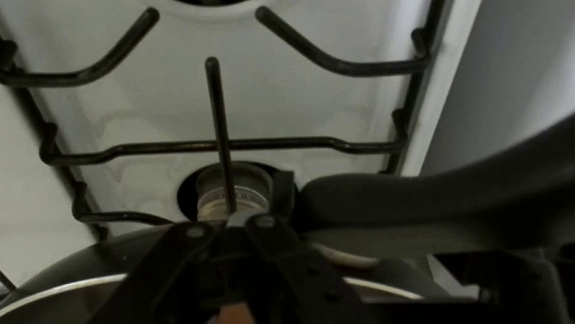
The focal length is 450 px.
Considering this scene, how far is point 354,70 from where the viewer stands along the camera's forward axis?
211mm

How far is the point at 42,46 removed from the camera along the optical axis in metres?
0.233

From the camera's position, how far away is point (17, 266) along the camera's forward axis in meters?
0.388

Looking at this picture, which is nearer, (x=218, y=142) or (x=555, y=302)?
(x=555, y=302)

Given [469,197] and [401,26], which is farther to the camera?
[401,26]

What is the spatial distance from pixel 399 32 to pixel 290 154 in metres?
0.110

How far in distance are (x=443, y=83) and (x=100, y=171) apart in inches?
9.23

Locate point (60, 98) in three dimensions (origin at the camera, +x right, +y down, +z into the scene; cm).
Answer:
(-13.5, -3.8, 26.0)

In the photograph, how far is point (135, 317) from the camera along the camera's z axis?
8.8 cm

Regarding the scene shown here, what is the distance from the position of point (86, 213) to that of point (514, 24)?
0.312m

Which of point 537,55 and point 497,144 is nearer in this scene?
point 537,55

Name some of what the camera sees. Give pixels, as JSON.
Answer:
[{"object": "pan", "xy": [28, 318]}]

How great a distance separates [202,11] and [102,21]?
52 mm

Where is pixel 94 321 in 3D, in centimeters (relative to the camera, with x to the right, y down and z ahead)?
(-3.8, 3.1, 8.7)

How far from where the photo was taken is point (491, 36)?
0.288 meters

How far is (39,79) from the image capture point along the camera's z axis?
8.20 inches

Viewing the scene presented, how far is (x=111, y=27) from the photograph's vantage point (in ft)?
0.751

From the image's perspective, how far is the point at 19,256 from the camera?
37.6cm
